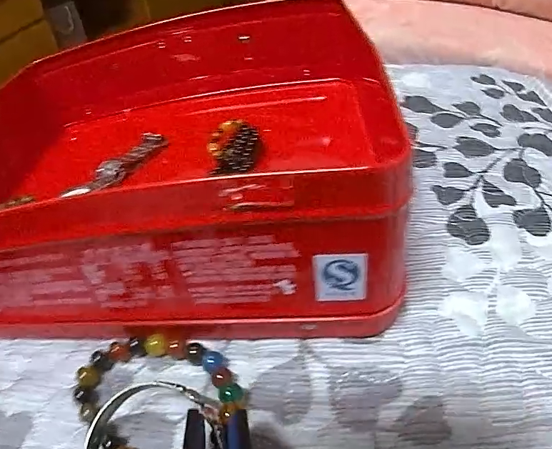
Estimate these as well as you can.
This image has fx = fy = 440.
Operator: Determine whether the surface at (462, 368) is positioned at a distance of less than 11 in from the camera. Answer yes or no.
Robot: Yes
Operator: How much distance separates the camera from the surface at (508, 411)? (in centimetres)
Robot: Approximately 11.8 cm
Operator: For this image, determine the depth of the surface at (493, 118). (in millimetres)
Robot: Approximately 257 mm
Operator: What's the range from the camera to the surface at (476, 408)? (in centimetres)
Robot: Approximately 12.1 cm
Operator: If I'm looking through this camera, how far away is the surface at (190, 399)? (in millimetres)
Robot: Approximately 136 mm
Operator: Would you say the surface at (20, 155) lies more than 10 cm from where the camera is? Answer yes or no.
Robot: Yes
